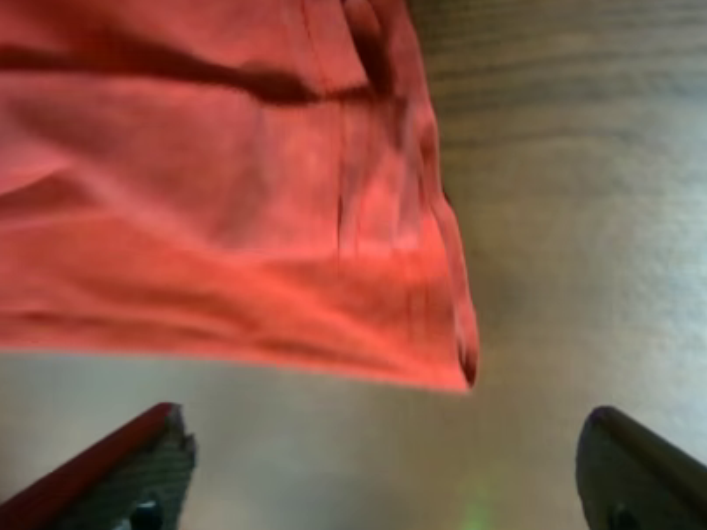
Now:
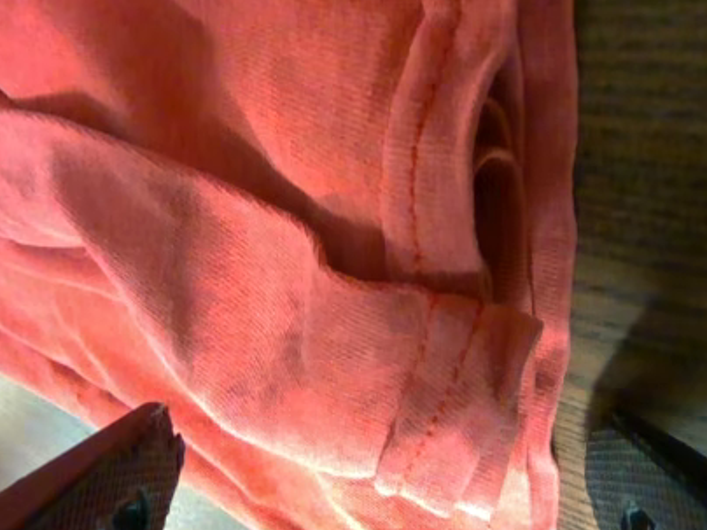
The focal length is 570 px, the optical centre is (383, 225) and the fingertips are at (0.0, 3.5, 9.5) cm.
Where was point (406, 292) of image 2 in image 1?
[323, 106]
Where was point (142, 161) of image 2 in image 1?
[91, 83]
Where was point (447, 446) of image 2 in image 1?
[377, 198]
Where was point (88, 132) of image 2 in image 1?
[32, 74]
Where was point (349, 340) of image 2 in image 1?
[295, 153]
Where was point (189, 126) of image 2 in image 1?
[118, 46]
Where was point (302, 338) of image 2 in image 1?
[261, 168]
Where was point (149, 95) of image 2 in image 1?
[76, 28]
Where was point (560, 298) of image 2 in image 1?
[420, 88]
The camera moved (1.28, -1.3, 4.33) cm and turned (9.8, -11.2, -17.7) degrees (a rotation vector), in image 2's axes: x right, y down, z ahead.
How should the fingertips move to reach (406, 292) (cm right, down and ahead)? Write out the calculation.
Match in image 1: (323, 106)
Lens distortion: small
With the camera's turn undone = (323, 106) rotated by (-9.8, 11.2, 17.7) degrees = (457, 208)
Shift in y = 208 - 292 = -84 px
Pixels from centre = 208 - 225 = -17 px
Depth = (focal length * move down - pixels from centre * move ahead) / shift = (570 * (-1.3) - (-17) * 4.33) / (-84) = (-741 - (-73.61)) / (-84) = -667.39 / (-84) = 7.9 cm
Right of the camera = (x - centre x) * depth / focal length = (406 - 383) * 7.9 / 570 = 0.3 cm
Down from the camera = (y - centre y) * depth / focal length = (292 - 225) * 7.9 / 570 = 0.9 cm
From the fingertips = (right, down, depth) - fingertips = (0.3, 0.9, 7.9) - (0.0, 3.5, 9.5) = (0.3, -2.6, -1.6) cm
If I closed now, would that point be between the fingertips? no
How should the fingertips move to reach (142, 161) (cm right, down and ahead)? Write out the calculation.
Match in image 1: (91, 83)
Lens distortion: small
With the camera's turn undone = (91, 83) rotated by (-9.8, 11.2, 17.7) degrees = (262, 131)
Shift in x = 262 - 142 = 120 px
Pixels from centre = 262 - 383 = -121 px
Depth = (focal length * move right - pixels from centre * move ahead) / shift = (570 * 1.28 - (-121) * 4.33) / 120 = (729.6 - (-523.93)) / 120 = 1253.53 / 120 = 10.4 cm
Right of the camera = (x - centre x) * depth / focal length = (142 - 383) * 10.4 / 570 = -4.4 cm
Down from the camera = (y - centre y) * depth / focal length = (161 - 225) * 10.4 / 570 = -1.2 cm
From the fingertips = (right, down, depth) - fingertips = (-4.4, -1.2, 10.4) - (0.0, 3.5, 9.5) = (-4.4, -4.7, 0.9) cm
If I closed now, would that point be between the fingertips? no
